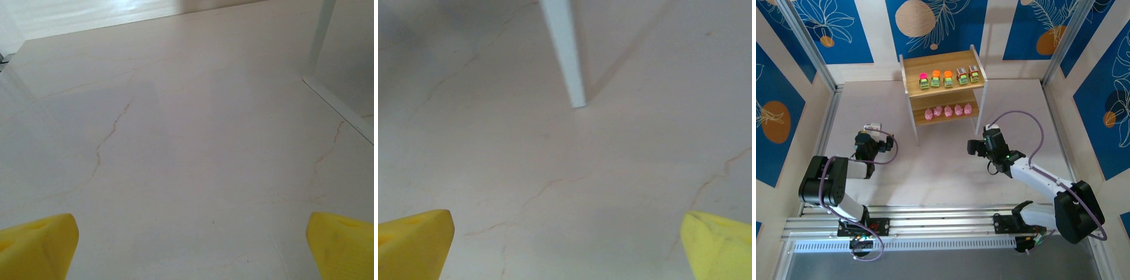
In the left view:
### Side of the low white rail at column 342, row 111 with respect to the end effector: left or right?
right

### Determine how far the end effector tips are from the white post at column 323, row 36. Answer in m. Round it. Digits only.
0.22

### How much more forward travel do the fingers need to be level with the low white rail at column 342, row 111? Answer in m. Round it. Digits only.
0.13

